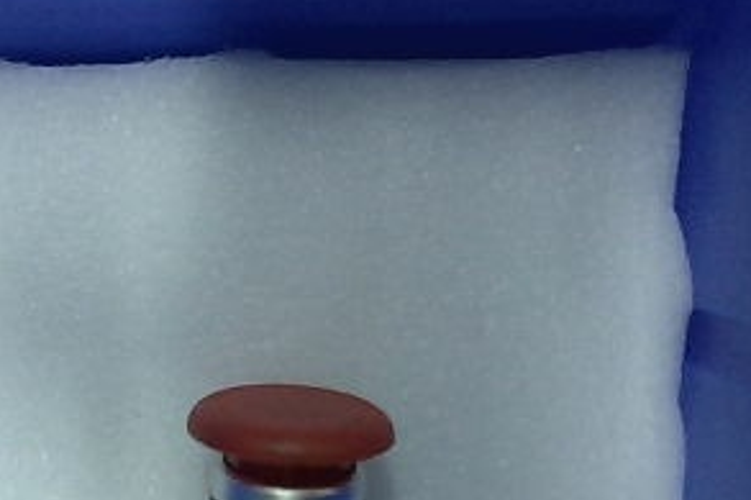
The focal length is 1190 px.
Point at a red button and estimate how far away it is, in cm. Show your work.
Location: (280, 434)
Opposite edges: (190, 435), (393, 435)
Size in pixels = 393 - 190 = 203 px
Real size ≈ 3.6 cm
Distance = focal length × real size / size in pixels = 1190 × 3.6 / 203 = 21.1 cm
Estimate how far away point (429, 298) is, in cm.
22.9
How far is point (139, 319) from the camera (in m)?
0.229
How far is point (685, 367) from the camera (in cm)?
23.1
